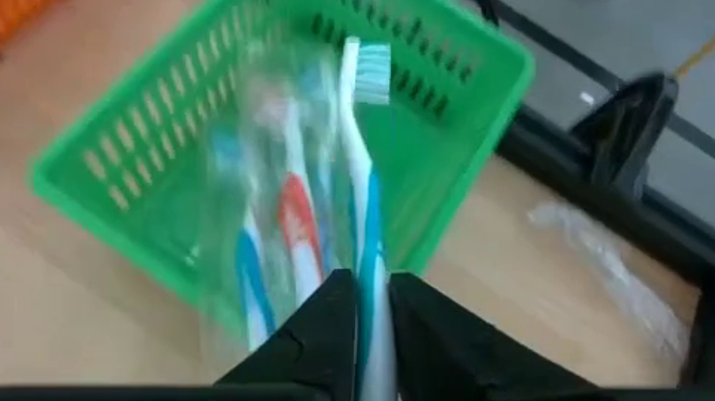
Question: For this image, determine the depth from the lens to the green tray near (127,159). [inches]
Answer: 6.4

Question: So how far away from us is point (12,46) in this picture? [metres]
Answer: 0.200

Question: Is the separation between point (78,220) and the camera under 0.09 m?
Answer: No

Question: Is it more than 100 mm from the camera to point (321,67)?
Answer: Yes

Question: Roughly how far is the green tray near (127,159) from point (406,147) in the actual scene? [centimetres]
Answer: 12.3

